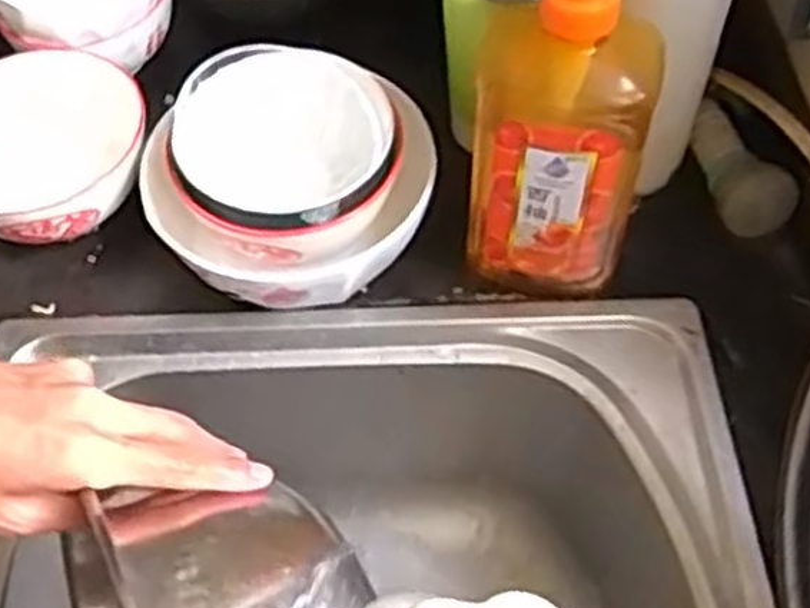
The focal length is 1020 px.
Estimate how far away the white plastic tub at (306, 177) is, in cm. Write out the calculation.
Opposite edges: (137, 181), (436, 179)
Actual span ≈ 18.3 cm
Span in the image = √((436 - 137)² + (181 - 179)²) = 299 px
Depth = focal length × actual span / span in the image = 1020 × 18.3 / 299 = 62.4 cm
